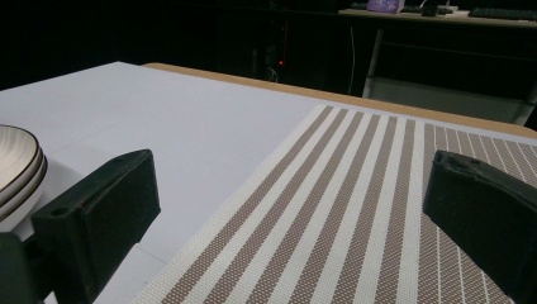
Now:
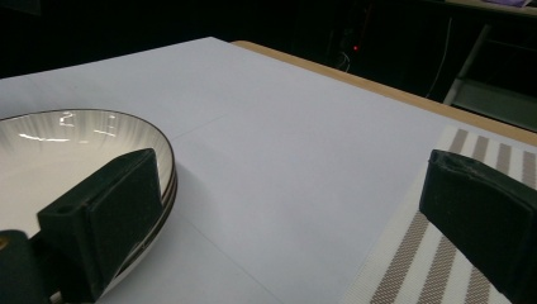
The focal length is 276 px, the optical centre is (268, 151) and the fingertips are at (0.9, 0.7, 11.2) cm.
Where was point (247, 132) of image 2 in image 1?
[137, 133]
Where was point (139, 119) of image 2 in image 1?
[11, 127]
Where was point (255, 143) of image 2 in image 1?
[143, 141]
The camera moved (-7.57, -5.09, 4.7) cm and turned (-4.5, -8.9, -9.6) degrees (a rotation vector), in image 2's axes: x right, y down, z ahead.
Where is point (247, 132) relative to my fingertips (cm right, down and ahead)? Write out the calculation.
Match in image 1: (137, 133)
Lens distortion: small
With the camera's turn undone = (137, 133) rotated by (4.5, 8.9, 9.6) degrees = (191, 96)
Disparity in x = 191 - 247 = -56 px
Pixels from centre = 191 - 268 = -77 px
Depth = (focal length * move right - pixels from centre * move ahead) / disparity = (276 * (-7.57) - (-77) * 4.7) / (-56) = (-2089.32 - (-361.9)) / (-56) = -1727.42 / (-56) = 30.8 cm
Right of the camera = (x - centre x) * depth / focal length = (247 - 268) * 30.8 / 276 = -2.3 cm
Down from the camera = (y - centre y) * depth / focal length = (132 - 151) * 30.8 / 276 = -2.1 cm
Offset = (right, down, depth) - fingertips = (-2.3, -2.1, 30.8) - (0.9, 0.7, 11.2) = (-3.2, -2.8, 19.6) cm
Between the fingers? no
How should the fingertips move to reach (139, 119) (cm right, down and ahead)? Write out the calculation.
Match in image 1: (11, 127)
Lens distortion: small
With the camera's turn undone = (11, 127) rotated by (4.5, 8.9, 9.6) degrees = (86, 74)
Disparity in x = 86 - 139 = -53 px
Pixels from centre = 86 - 268 = -182 px
Depth = (focal length * move right - pixels from centre * move ahead) / disparity = (276 * (-7.57) - (-182) * 4.7) / (-53) = (-2089.32 - (-855.4)) / (-53) = -1233.92 / (-53) = 23.3 cm
Right of the camera = (x - centre x) * depth / focal length = (139 - 268) * 23.3 / 276 = -10.9 cm
Down from the camera = (y - centre y) * depth / focal length = (119 - 151) * 23.3 / 276 = -2.7 cm
Offset = (right, down, depth) - fingertips = (-10.9, -2.7, 23.3) - (0.9, 0.7, 11.2) = (-11.8, -3.4, 12.1) cm
Between the fingers? no
